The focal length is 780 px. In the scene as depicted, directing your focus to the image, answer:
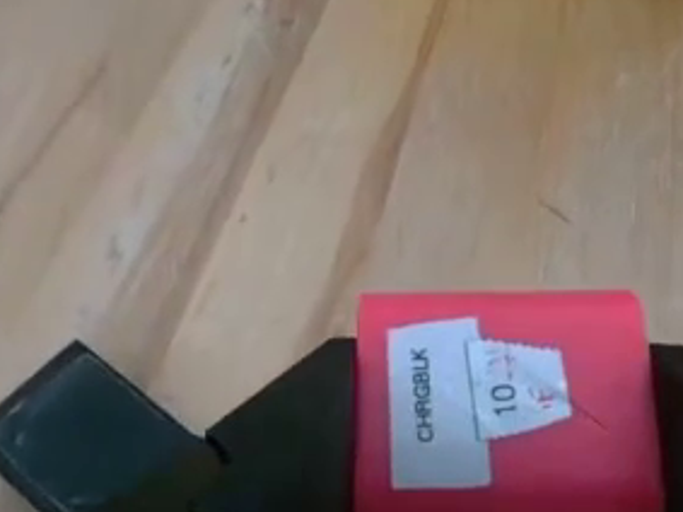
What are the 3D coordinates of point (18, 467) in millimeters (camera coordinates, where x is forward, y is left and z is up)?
(192, 75, -49)

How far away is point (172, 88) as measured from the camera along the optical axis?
28.8 centimetres

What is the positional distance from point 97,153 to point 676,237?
0.631ft

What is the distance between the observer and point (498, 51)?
292 millimetres

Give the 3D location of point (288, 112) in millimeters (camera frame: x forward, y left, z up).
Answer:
(278, 18, 51)

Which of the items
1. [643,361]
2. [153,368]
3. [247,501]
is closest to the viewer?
[247,501]

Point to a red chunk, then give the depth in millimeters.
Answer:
(503, 411), 92 millimeters

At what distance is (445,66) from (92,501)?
0.188 metres

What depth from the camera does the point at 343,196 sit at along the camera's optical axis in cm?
25.5

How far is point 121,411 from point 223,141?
107 mm

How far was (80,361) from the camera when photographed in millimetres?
208

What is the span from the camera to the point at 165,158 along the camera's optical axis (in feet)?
0.878

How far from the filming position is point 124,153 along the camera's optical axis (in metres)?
0.270

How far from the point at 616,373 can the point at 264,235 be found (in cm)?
16.6

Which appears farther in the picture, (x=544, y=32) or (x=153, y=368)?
(x=544, y=32)

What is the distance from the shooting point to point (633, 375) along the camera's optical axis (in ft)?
0.304

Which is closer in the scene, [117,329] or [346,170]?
[117,329]

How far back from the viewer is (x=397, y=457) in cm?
9.2
